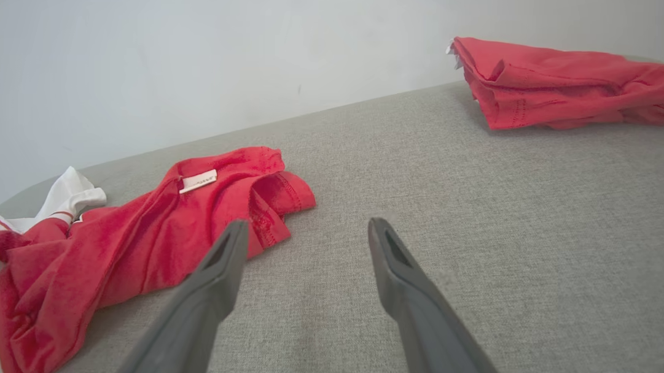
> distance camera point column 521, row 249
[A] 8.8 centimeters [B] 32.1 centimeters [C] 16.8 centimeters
[C]
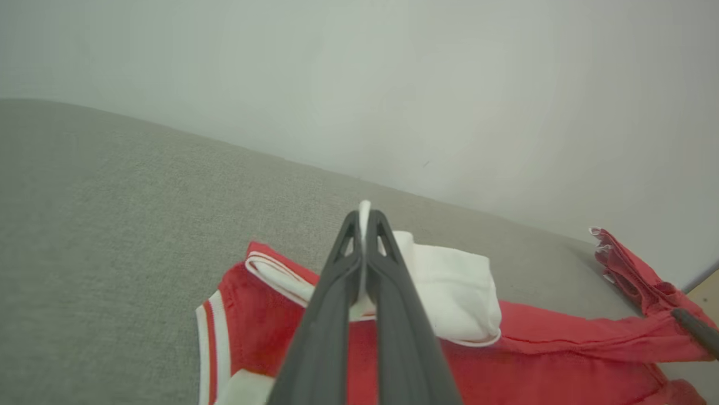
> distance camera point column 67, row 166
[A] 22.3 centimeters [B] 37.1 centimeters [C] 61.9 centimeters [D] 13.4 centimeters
[A]
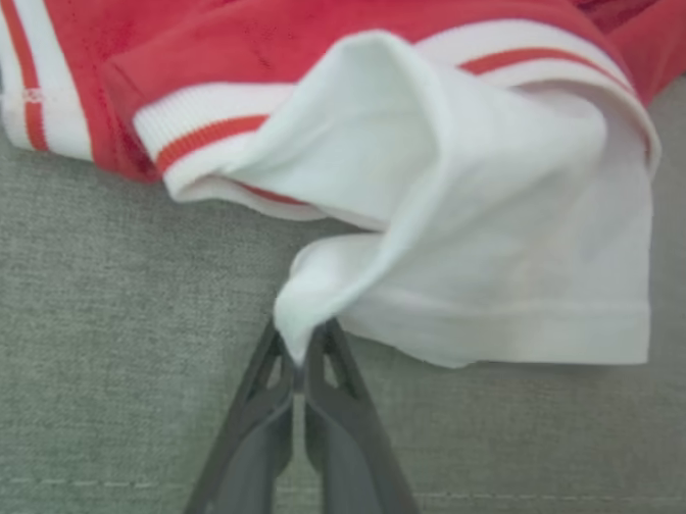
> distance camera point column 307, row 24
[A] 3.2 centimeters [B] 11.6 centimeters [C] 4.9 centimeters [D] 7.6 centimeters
[B]
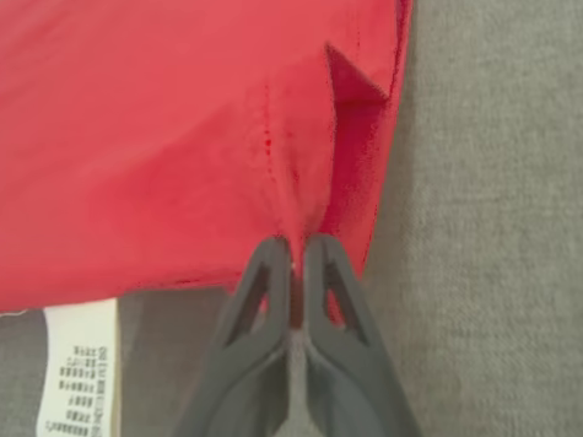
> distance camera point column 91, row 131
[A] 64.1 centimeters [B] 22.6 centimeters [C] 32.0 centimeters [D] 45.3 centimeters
[B]
